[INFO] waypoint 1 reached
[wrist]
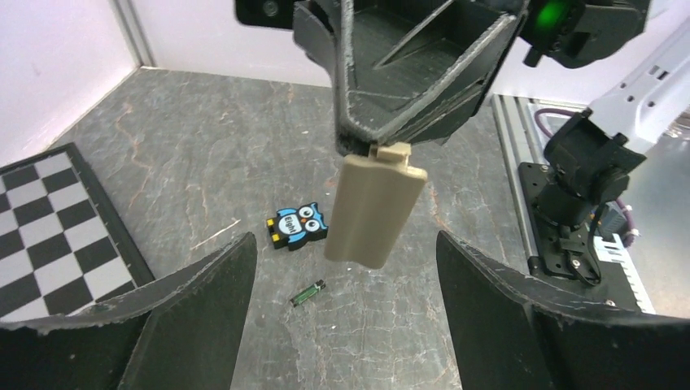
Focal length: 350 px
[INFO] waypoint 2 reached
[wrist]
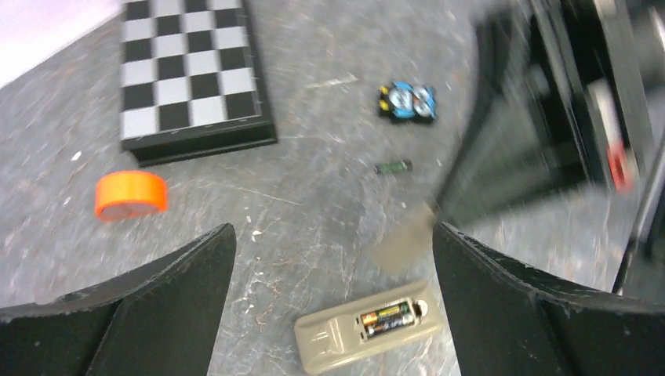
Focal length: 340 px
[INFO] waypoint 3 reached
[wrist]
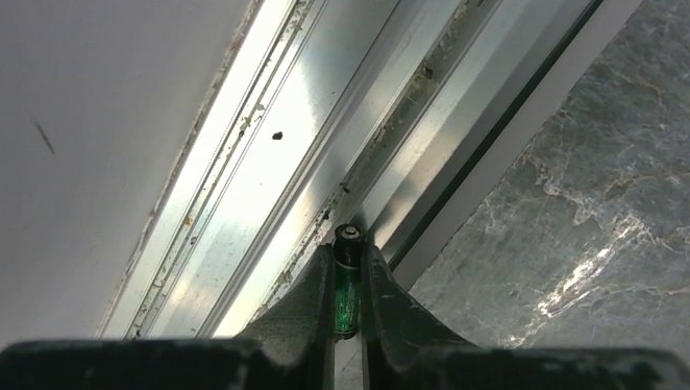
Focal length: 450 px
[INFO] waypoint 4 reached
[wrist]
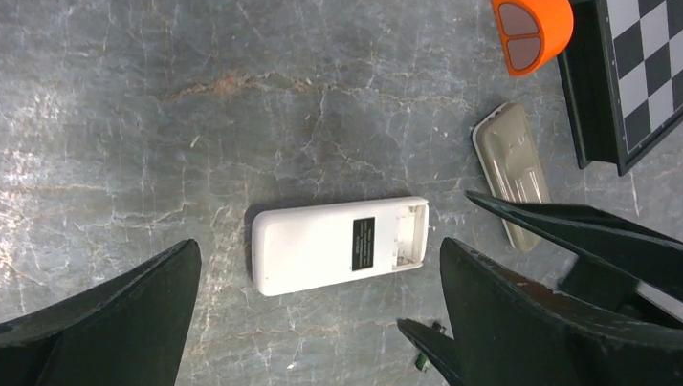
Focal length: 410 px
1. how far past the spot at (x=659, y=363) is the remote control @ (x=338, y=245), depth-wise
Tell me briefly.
Estimated 218 millimetres.
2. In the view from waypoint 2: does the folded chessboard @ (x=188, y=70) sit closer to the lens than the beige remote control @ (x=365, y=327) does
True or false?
False
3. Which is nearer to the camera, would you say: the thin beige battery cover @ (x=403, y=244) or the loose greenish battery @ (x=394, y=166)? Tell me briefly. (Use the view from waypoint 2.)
The thin beige battery cover.
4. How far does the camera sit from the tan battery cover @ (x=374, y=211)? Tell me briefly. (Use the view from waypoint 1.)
I'd say 107 millimetres.
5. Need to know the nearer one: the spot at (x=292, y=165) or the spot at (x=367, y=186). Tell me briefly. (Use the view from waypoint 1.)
The spot at (x=367, y=186).
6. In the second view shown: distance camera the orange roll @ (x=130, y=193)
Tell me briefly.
The depth is 321 millimetres.
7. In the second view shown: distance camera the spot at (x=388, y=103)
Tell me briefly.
Estimated at 408 millimetres.
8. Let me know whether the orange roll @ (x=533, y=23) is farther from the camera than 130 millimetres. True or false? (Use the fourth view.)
True
